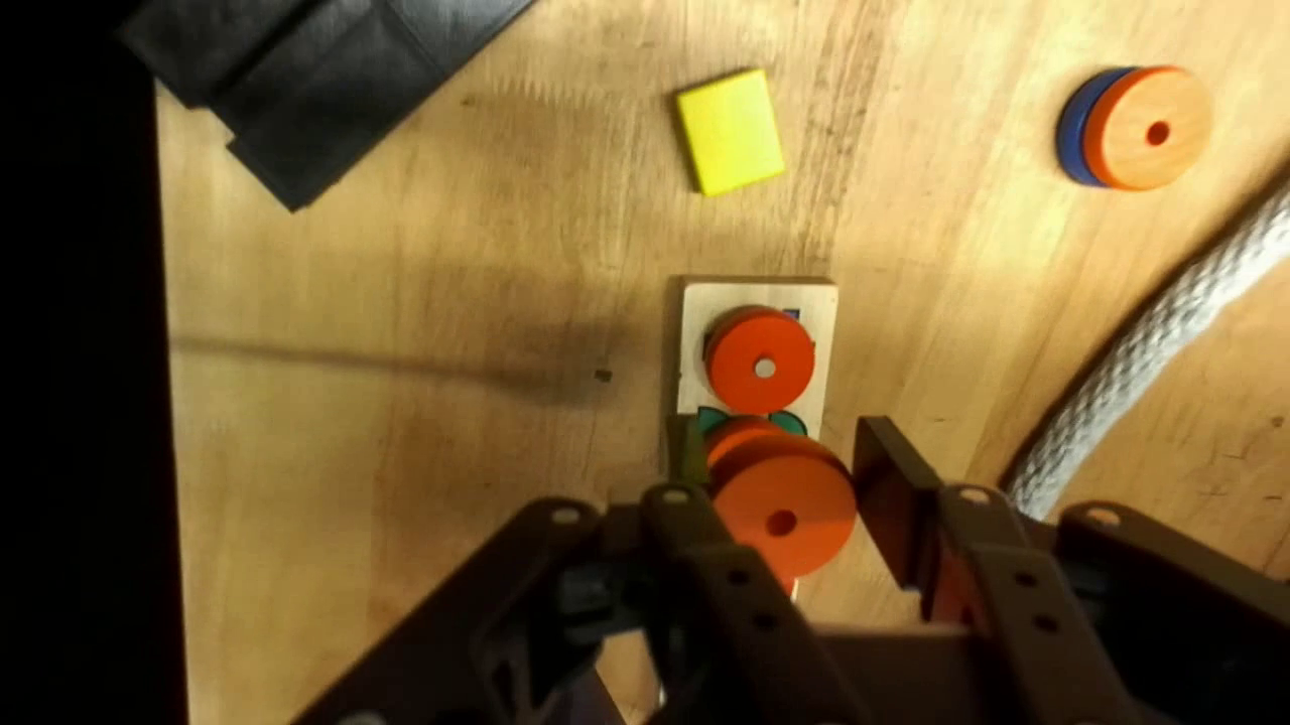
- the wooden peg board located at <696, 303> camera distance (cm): 24.6
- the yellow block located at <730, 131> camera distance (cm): 22.9
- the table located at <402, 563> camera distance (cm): 29.3
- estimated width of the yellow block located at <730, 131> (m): 0.029
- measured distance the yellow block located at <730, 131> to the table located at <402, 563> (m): 0.205
